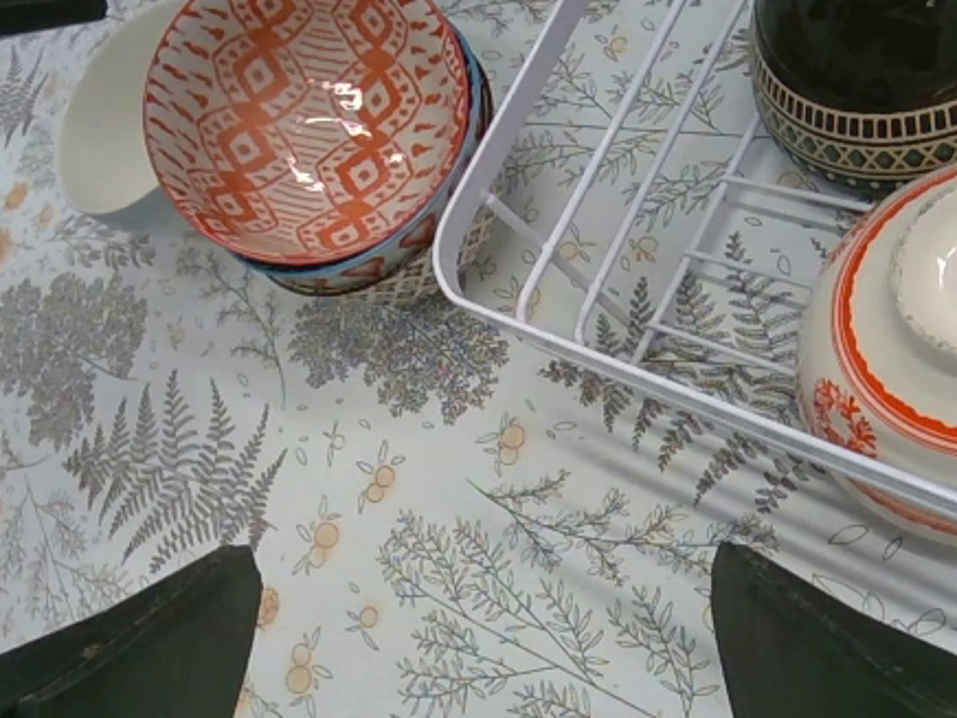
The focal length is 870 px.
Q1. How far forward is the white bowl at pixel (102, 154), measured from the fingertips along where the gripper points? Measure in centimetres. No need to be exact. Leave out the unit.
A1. 32

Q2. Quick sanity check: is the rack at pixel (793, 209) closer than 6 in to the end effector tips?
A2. Nope.

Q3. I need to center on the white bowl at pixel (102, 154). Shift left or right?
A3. left

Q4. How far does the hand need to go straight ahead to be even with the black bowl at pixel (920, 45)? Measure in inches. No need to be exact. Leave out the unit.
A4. 6

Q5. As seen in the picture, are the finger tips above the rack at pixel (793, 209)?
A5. Nope.

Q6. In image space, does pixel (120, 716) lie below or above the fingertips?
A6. Below.

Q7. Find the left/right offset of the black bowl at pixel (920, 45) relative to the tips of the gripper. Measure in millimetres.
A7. right 118

